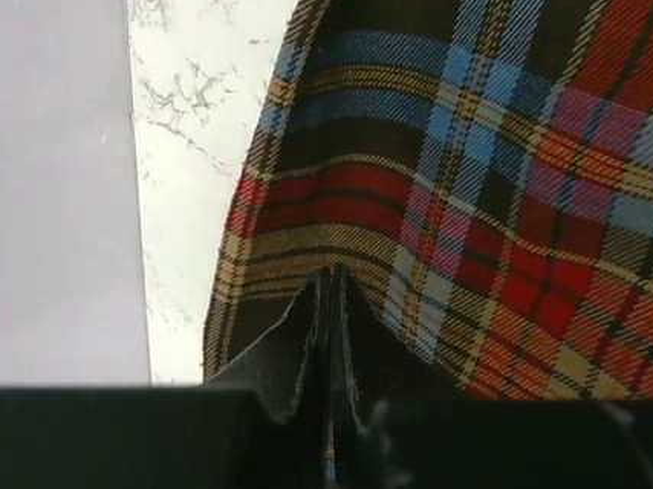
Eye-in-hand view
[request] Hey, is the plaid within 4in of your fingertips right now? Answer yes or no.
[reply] Yes.
